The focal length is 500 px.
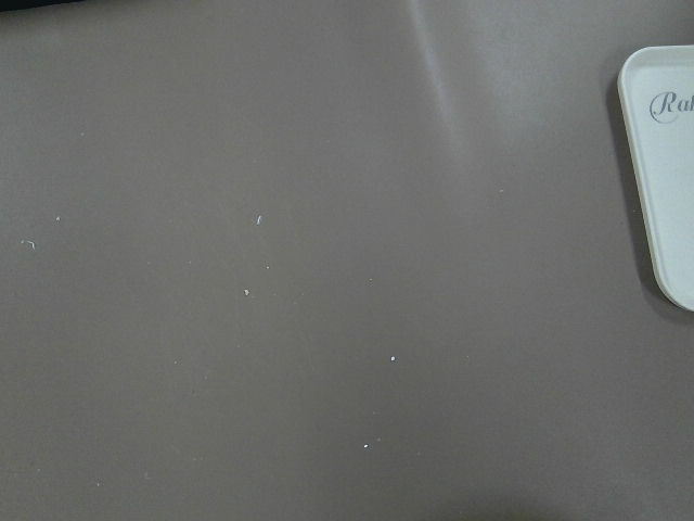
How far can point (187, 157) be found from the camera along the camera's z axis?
0.384 meters

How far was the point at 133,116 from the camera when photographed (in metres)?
0.386

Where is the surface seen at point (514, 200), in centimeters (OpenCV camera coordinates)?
(13.1, -5.0, 39.6)

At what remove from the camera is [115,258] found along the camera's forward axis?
0.368 m

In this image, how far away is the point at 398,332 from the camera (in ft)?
1.225

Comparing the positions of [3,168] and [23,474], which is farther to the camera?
[3,168]

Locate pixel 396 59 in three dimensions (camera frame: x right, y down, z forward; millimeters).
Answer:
(40, -166, 410)

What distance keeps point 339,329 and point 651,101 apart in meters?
0.319

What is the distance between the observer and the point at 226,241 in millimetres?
376

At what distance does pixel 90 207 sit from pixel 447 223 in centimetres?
26.8

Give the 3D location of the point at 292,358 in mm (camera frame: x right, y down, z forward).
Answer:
(-40, 69, 365)

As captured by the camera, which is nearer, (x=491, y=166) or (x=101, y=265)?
(x=101, y=265)

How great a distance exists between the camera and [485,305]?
0.381 m

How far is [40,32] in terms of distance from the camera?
0.393m

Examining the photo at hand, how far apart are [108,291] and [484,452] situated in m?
0.294

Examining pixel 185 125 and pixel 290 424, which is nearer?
pixel 290 424

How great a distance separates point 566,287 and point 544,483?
145 mm

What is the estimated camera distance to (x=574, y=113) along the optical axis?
0.412 meters

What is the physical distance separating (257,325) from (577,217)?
26.1 cm

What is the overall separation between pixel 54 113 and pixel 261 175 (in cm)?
16.4

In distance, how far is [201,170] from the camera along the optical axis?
1.257 ft
